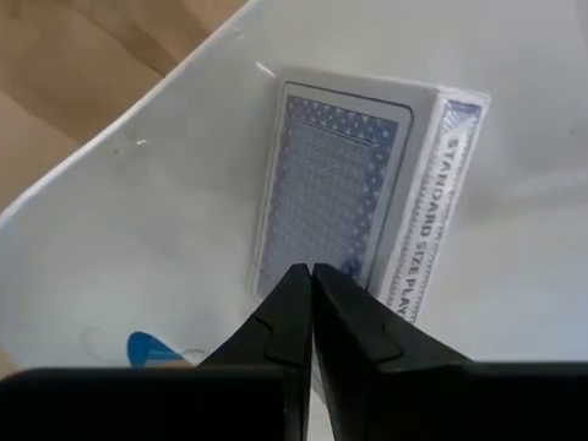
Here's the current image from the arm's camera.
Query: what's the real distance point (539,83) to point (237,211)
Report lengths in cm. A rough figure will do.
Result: 13 cm
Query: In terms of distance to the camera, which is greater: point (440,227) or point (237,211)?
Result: point (237,211)
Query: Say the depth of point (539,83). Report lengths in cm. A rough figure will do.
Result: 16 cm
